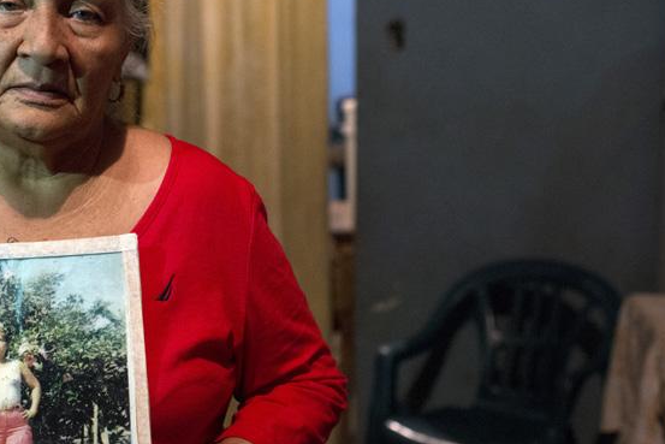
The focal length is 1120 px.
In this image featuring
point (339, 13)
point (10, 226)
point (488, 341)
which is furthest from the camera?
point (339, 13)

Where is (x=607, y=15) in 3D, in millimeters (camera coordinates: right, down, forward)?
(809, -609, 3363)

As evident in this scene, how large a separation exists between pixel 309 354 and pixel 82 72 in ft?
1.39

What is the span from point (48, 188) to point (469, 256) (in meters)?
2.41

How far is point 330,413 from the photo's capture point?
51.0 inches

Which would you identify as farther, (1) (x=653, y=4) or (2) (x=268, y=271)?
(1) (x=653, y=4)

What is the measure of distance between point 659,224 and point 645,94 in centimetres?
40

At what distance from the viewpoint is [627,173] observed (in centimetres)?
346

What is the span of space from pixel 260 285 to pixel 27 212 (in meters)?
0.27

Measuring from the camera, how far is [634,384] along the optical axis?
2.67 metres

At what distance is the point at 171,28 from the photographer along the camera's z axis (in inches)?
136

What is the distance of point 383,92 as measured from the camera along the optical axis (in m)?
3.35

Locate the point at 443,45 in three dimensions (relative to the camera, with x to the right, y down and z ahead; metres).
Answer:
(0.33, -0.52, 3.34)

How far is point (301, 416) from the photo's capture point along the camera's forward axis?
1257mm

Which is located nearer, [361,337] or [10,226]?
[10,226]

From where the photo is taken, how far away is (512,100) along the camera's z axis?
339 cm

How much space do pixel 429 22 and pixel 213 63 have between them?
2.22 ft

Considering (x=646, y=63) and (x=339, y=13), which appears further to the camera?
(x=339, y=13)

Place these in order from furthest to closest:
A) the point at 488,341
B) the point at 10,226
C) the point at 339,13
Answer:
the point at 339,13 → the point at 488,341 → the point at 10,226

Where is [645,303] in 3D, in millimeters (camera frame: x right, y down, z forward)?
(755, 198, 2757)

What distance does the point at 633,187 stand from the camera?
3464 millimetres

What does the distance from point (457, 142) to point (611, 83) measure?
49cm

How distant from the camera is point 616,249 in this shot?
3.50 m
